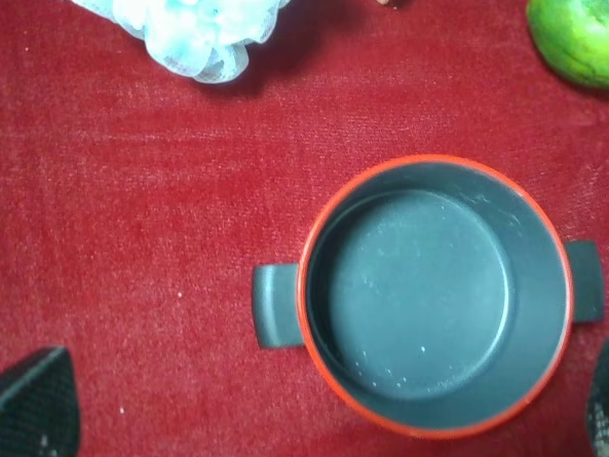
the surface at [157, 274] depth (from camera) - 38.6 cm
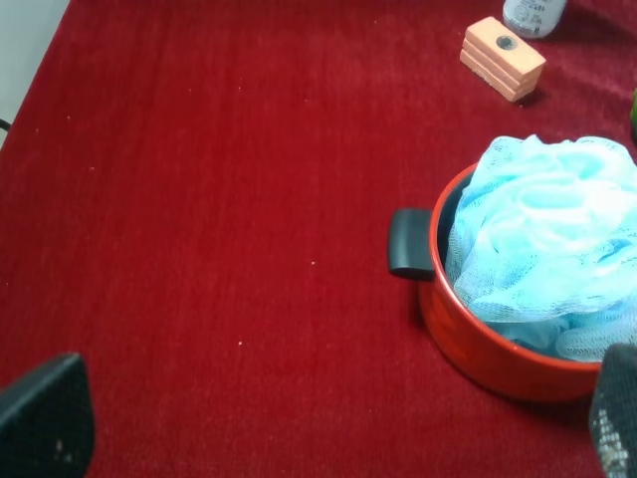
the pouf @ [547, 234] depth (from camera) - 30.7 cm
